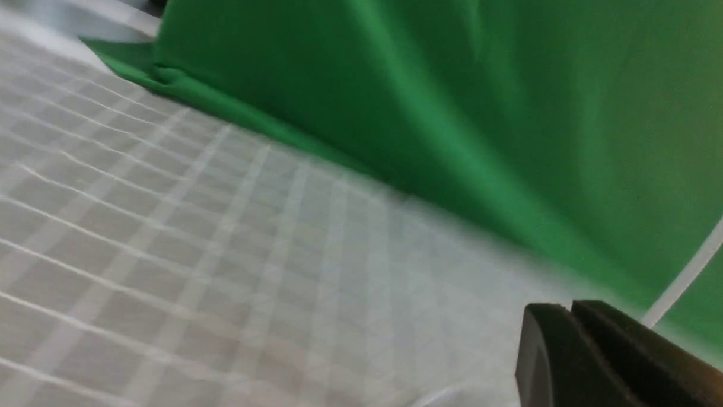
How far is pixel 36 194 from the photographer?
383 millimetres

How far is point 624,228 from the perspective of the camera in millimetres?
635

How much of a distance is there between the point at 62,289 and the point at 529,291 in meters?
0.487

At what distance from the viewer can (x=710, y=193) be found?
0.608 m

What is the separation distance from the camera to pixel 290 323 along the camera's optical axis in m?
0.388

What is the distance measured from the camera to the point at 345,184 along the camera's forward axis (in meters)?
0.642

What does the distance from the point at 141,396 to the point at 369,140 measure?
1.233 feet

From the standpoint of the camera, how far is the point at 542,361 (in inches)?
3.93

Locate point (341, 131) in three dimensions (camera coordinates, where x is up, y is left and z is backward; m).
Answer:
(0.080, 0.022, -0.594)

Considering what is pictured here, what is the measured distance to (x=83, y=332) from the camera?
11.80 inches

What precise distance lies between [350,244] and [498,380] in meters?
0.183

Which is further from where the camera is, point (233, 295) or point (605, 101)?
point (605, 101)

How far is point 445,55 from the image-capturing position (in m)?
0.548

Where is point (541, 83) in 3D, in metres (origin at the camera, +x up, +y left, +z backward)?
(0.124, -0.185, -0.553)

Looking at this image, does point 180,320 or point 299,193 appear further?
point 299,193

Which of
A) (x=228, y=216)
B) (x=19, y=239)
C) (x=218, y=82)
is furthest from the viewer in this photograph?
(x=218, y=82)

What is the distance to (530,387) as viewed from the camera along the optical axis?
4.27 inches

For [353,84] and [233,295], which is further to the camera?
[353,84]

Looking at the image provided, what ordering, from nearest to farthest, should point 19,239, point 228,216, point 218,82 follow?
point 19,239, point 228,216, point 218,82

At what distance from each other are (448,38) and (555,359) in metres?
0.487

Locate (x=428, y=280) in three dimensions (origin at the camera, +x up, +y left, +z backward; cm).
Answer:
(-7.7, -6.7, -53.8)

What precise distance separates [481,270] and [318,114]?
0.256 metres

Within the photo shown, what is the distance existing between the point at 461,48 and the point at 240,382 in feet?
1.264
